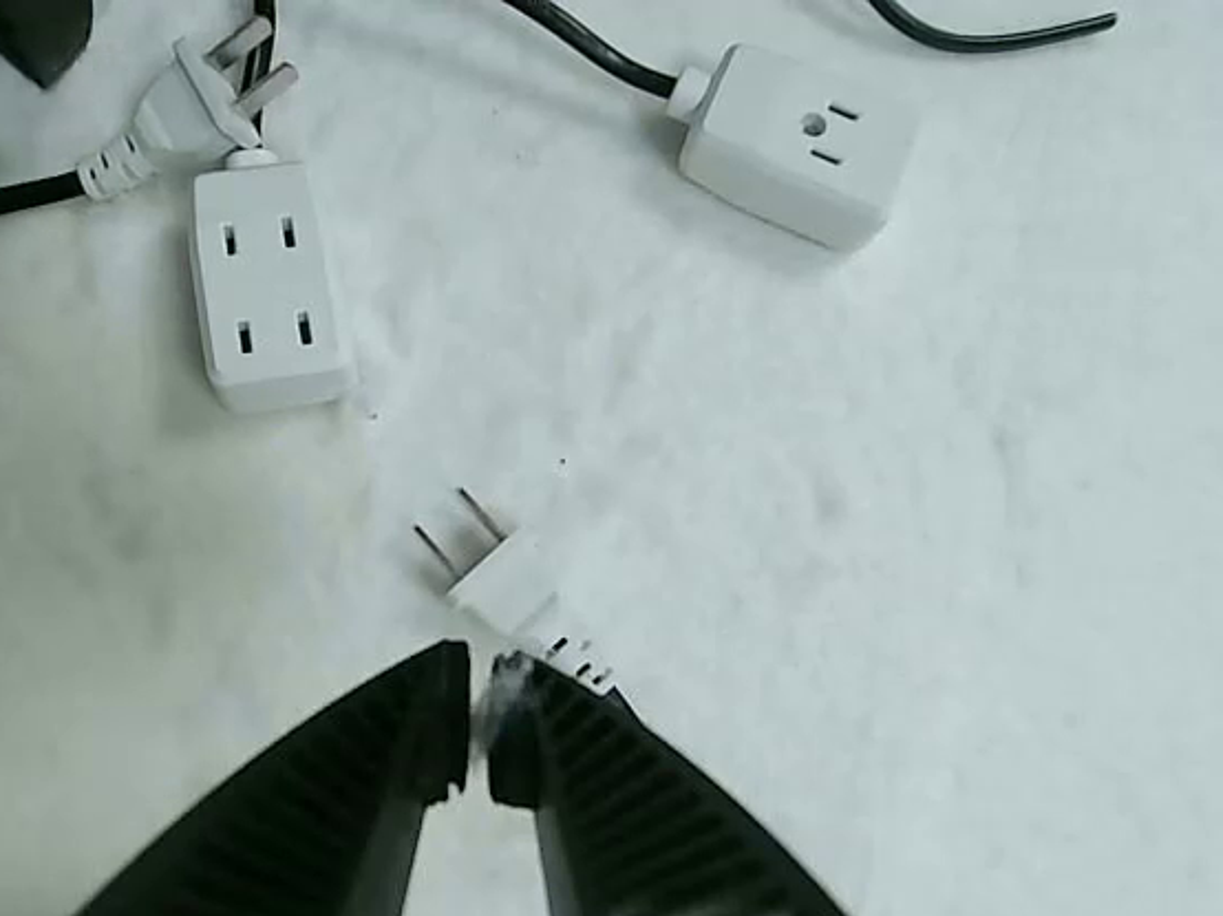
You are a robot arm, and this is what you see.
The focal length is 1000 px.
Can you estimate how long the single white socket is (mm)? 47 millimetres.
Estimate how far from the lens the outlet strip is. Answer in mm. 205 millimetres.
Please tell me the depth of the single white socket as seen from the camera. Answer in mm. 221 millimetres.
